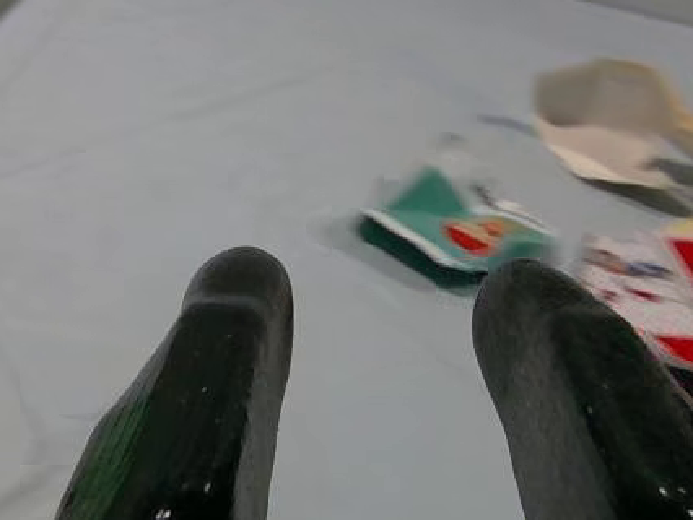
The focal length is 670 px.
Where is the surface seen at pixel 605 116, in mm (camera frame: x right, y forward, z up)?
(153, 382, 85)

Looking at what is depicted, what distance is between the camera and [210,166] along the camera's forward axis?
0.905 feet

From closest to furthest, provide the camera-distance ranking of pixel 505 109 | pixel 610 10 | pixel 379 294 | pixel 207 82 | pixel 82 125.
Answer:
pixel 379 294 < pixel 82 125 < pixel 207 82 < pixel 505 109 < pixel 610 10

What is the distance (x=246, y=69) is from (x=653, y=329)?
250 millimetres

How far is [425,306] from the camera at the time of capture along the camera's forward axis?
234 mm

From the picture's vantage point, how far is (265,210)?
258mm

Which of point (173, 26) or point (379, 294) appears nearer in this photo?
point (379, 294)

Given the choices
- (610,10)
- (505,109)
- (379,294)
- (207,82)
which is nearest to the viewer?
(379,294)

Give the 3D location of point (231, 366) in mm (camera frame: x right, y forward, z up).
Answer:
(-12, 67, -11)

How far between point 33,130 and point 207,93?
0.092 m

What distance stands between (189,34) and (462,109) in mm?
171

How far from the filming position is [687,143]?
356mm

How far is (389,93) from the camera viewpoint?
0.384m

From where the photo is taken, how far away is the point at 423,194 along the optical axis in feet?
0.894

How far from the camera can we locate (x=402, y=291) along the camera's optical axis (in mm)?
237

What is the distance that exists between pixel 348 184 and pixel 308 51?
0.160m

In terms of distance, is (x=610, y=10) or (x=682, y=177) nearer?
(x=682, y=177)

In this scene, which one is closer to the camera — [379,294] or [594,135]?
[379,294]

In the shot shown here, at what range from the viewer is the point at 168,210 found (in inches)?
9.62

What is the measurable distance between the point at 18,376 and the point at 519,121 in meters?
0.318

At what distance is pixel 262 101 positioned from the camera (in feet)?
1.108

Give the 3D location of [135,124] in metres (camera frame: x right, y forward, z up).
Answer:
(-0.094, 0.290, 0.061)

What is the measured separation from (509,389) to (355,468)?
9.3cm
